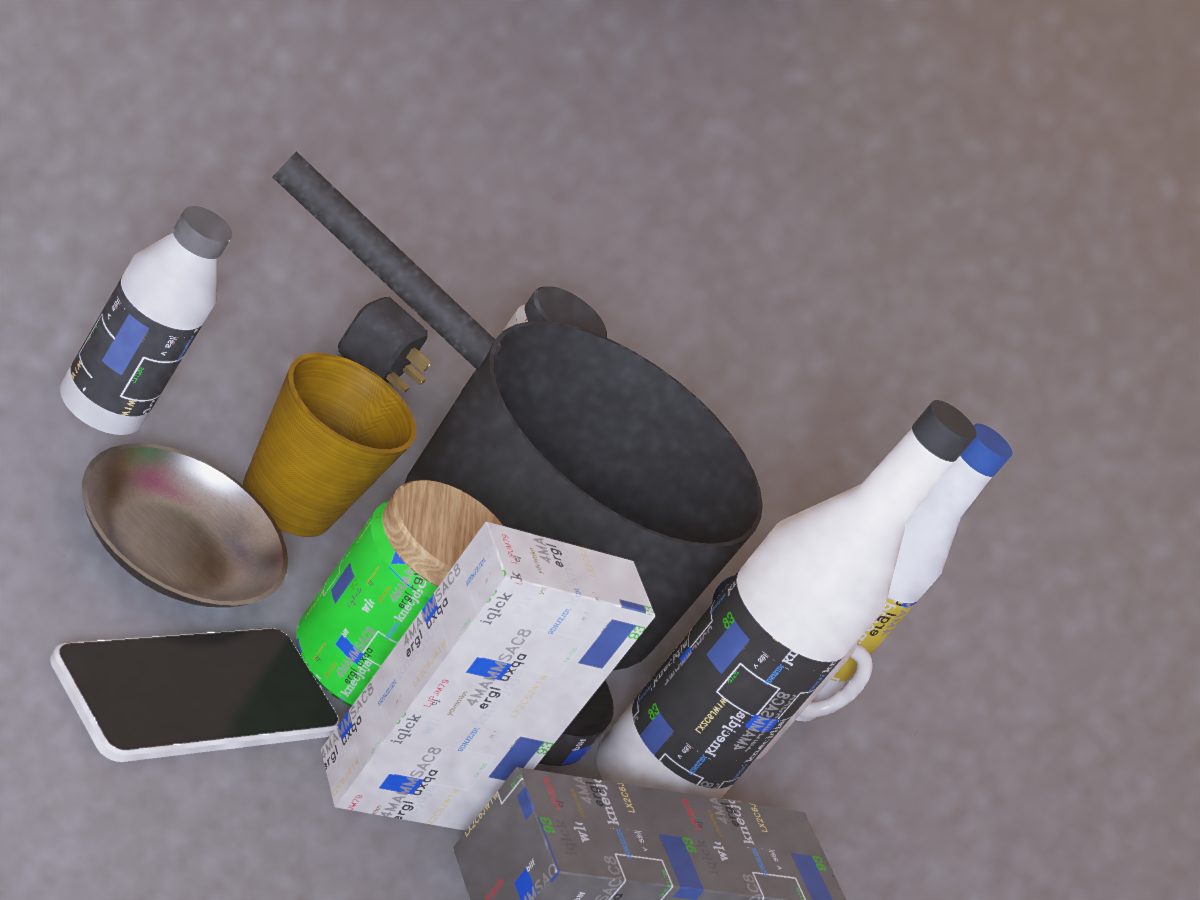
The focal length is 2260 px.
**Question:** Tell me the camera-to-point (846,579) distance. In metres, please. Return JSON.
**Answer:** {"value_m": 1.23}

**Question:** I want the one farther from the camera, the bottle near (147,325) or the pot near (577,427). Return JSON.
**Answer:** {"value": "pot"}

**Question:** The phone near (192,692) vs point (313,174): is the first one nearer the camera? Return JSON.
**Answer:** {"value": true}

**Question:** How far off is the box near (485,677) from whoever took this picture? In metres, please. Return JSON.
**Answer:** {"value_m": 1.14}

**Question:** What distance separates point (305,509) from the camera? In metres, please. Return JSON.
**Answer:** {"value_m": 1.32}

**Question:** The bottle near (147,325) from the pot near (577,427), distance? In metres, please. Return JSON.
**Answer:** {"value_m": 0.35}

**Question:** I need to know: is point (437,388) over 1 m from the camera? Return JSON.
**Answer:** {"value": true}

